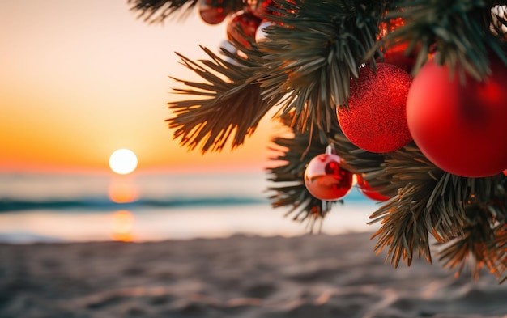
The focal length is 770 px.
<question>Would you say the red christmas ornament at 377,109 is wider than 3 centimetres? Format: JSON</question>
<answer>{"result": true}</answer>
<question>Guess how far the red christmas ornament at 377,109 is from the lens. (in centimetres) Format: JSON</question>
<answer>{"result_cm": 65.1}</answer>
